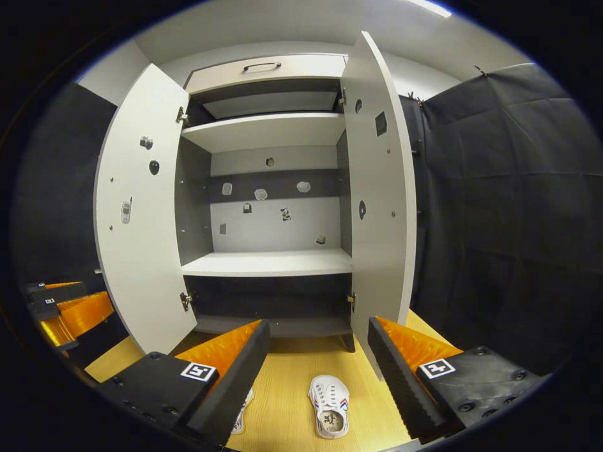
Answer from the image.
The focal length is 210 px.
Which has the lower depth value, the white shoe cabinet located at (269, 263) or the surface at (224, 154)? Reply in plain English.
Measured from the camera, the closer of the white shoe cabinet located at (269, 263) and the surface at (224, 154) is the white shoe cabinet located at (269, 263).
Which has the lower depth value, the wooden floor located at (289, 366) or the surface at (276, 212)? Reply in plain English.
Measured from the camera, the closer of the wooden floor located at (289, 366) and the surface at (276, 212) is the wooden floor located at (289, 366).
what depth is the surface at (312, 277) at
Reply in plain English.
From the viewpoint of this photo, the surface at (312, 277) is 75.7cm away.
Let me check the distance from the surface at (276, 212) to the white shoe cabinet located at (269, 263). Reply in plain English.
The segment joining the surface at (276, 212) and the white shoe cabinet located at (269, 263) has a length of 25.9cm.
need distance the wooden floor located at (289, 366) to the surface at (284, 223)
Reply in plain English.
The surface at (284, 223) lies at a distance from the wooden floor located at (289, 366) of about 54.5cm.
